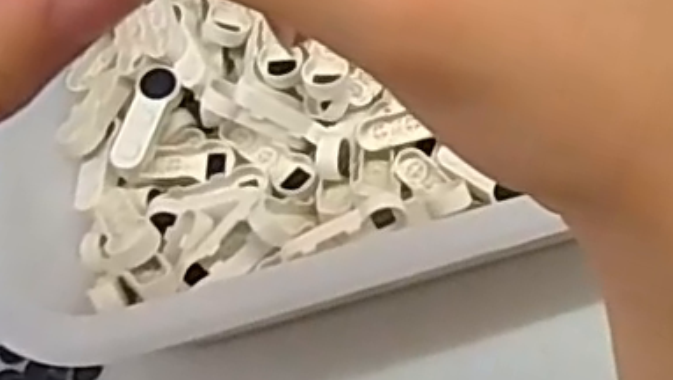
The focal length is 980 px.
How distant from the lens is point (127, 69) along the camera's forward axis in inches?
17.72

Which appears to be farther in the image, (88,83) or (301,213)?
(88,83)

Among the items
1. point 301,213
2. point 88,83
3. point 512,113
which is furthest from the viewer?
point 88,83

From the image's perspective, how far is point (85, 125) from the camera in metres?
0.434

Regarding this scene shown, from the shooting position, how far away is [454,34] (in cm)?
13.4

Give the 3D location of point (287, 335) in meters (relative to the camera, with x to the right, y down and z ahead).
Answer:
(-0.020, 0.059, 0.412)

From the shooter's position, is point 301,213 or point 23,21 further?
point 301,213

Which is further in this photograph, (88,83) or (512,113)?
(88,83)

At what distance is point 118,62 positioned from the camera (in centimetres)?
45.4

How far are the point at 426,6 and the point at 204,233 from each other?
0.886 ft

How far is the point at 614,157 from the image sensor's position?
0.477ft

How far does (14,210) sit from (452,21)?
334 millimetres

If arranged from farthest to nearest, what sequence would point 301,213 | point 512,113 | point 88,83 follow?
1. point 88,83
2. point 301,213
3. point 512,113

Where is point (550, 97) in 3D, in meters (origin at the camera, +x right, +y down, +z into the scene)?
(0.031, -0.013, 0.139)

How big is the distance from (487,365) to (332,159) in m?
0.102

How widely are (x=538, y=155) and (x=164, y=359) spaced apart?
0.295 metres

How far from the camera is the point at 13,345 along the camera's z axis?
428 mm

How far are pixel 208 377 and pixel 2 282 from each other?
97mm

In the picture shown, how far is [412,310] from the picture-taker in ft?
1.332

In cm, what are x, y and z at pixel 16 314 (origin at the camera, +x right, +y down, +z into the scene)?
(-13.1, 5.1, 42.6)

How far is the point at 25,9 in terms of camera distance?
0.509ft

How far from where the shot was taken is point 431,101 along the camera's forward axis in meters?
0.146
